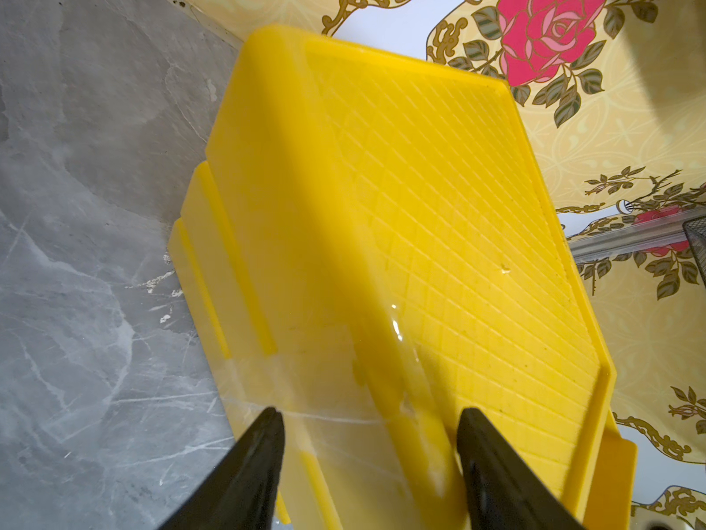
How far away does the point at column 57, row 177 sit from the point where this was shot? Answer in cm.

22.7 cm.

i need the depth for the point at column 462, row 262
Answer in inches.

4.8 in.

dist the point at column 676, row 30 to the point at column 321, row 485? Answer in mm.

525 mm.

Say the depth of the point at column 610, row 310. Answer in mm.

660 mm.

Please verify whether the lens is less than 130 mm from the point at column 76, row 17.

No.

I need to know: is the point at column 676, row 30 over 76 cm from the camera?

No.

